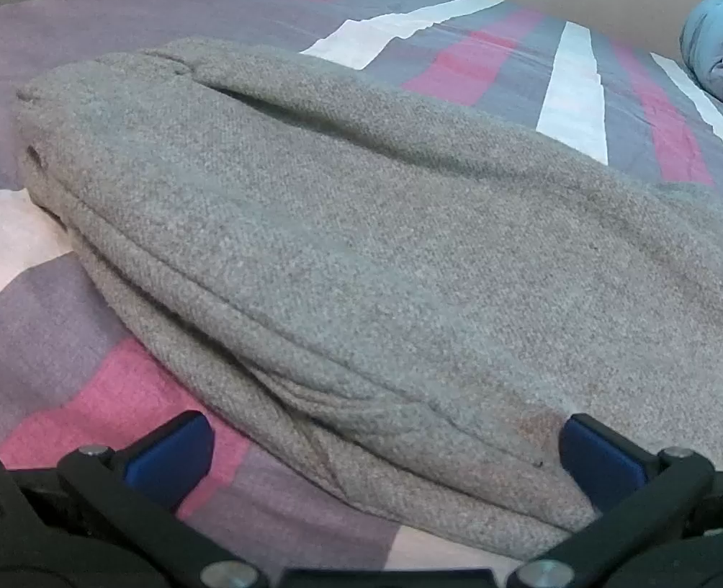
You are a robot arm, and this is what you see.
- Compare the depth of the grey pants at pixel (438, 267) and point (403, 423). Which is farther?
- the grey pants at pixel (438, 267)
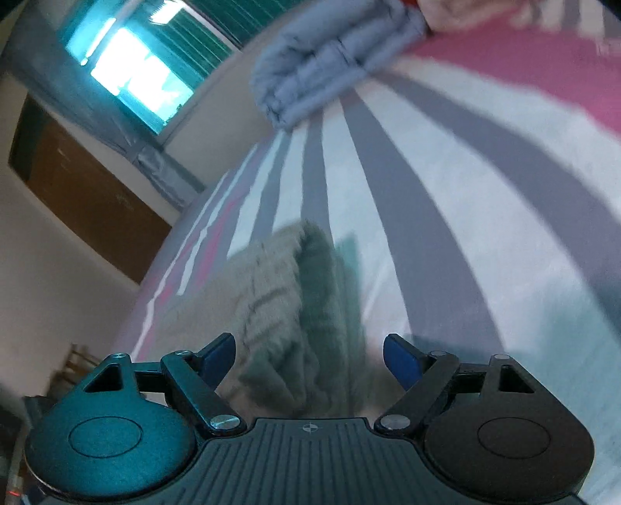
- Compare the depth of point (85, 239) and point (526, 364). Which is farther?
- point (85, 239)
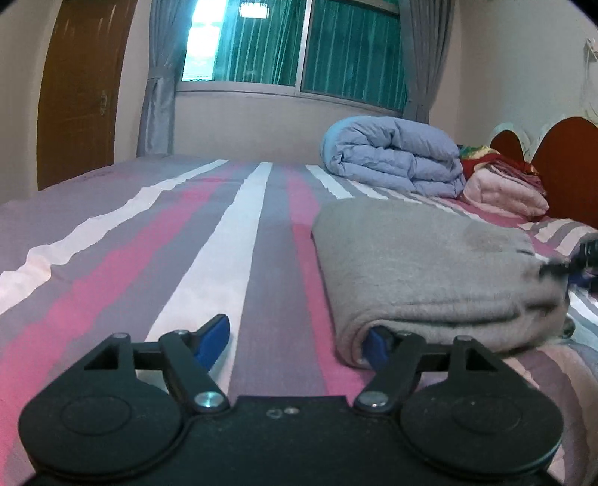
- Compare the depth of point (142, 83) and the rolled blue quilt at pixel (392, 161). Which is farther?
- point (142, 83)
